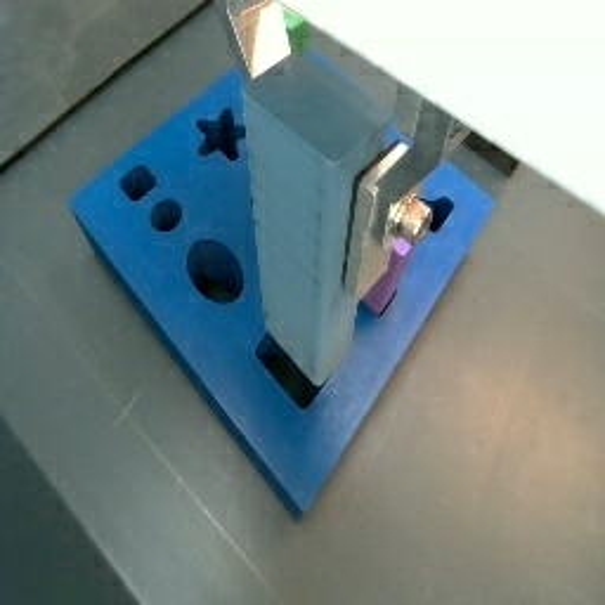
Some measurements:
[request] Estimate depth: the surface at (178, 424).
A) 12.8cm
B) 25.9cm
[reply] B
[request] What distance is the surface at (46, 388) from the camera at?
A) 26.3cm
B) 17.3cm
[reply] A
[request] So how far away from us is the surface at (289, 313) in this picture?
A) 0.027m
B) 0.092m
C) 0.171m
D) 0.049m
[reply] C
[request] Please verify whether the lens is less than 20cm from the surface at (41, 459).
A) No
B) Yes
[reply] A
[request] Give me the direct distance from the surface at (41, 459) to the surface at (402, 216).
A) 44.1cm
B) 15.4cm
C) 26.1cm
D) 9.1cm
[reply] C
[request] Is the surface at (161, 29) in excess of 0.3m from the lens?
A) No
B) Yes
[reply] B
